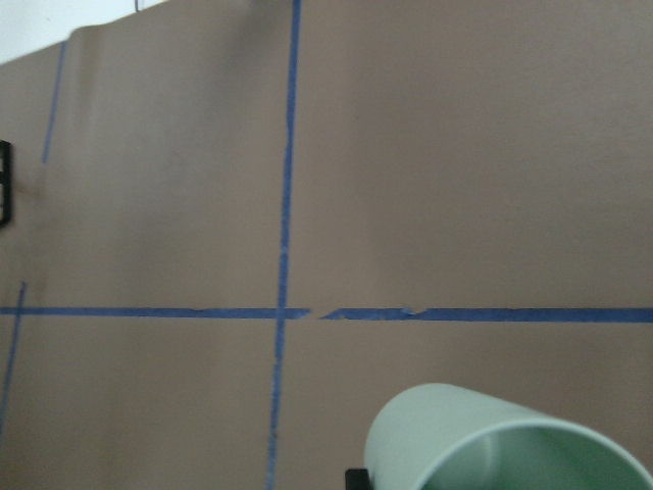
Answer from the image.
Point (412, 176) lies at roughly 41.2 cm from the camera.
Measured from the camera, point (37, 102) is 69.1 cm away.
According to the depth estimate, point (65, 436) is 53.8 cm from the camera.
